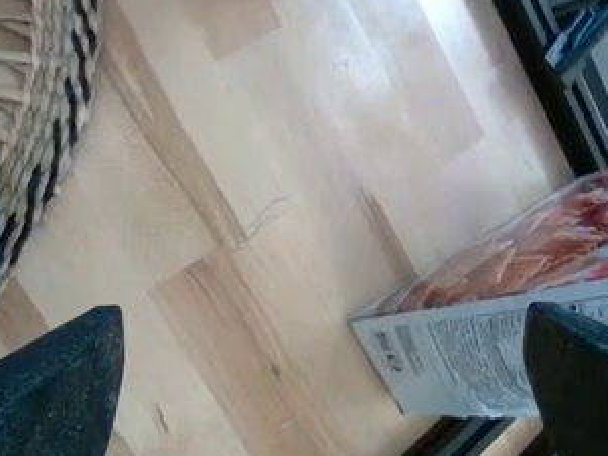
In this image, which is closer: point (418, 5) or point (240, 78)?
Answer:
point (240, 78)
Which sits in front relative to the camera, point (357, 150) or point (88, 232)?
Answer:
point (88, 232)
What's the range from the camera to point (319, 183)? No need to be exact.
Answer:
0.35m
How far into the scene is point (173, 146), counting from the camera? No need to be exact.
Answer:
0.31m
0.5m: is point (386, 452) farther than that from the camera?
Answer:
nope
